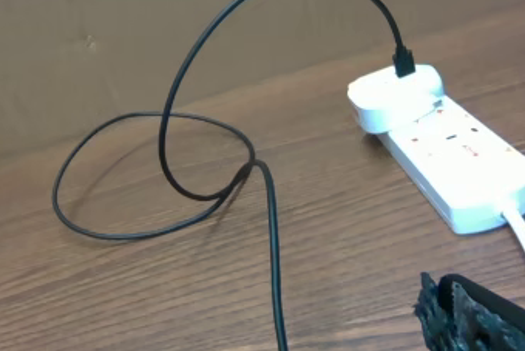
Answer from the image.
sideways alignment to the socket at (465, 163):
18 cm to the right
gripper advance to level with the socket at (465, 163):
22 cm
